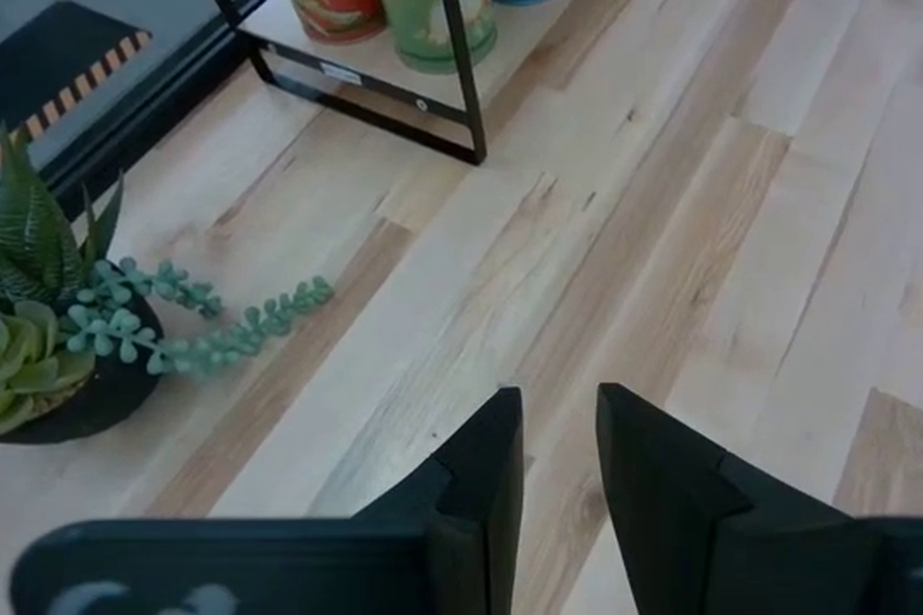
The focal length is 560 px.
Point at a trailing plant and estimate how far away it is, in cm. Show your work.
Location: (19, 373)
Endpoints: (24, 301), (24, 421)
Apparent span = 421 − 301 = 120 px
True span ≈ 5.5 cm
Depth = focal length × true span / apparent span = 560 × 5.5 / 120 = 25.7 cm
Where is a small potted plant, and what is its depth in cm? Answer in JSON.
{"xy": [65, 352], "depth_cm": 25.6}
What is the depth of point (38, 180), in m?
0.245
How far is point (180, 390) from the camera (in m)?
0.316
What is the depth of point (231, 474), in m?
0.291
